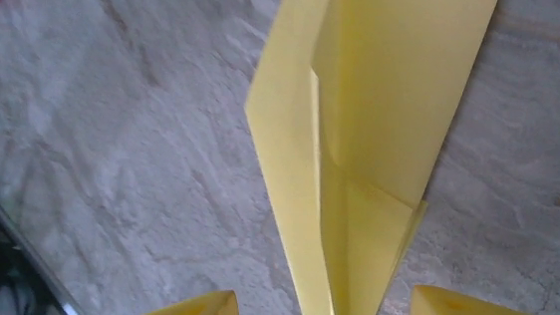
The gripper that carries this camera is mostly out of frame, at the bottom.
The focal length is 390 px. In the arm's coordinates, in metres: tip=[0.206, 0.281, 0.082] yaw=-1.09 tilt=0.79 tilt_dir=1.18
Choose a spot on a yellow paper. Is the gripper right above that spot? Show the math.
Yellow paper: pixel (380, 27)
Where the gripper would land: (415, 272)
Error right in the image ≈ -0.007 m
Error up in the image ≈ 0.095 m
Image right, in the arm's axes = (cos(yaw), sin(yaw)) = (cos(-1.09), sin(-1.09)) = (0.462, -0.887)
Image up, in the arm's axes = (-sin(yaw), cos(yaw)) = (0.887, 0.462)
Move = error right × image right + error up × image up = -0.007 × (0.462, -0.887) + 0.095 × (0.887, 0.462) = (0.081, 0.050) m
Goal = tip + move = (0.206, 0.281) + (0.081, 0.050) = (0.287, 0.331) m
Length of the move = √(0.081² + 0.050²) = 0.095 m
Lined up (within 0.02 m)? 0.095 ≥ 0.02, so no
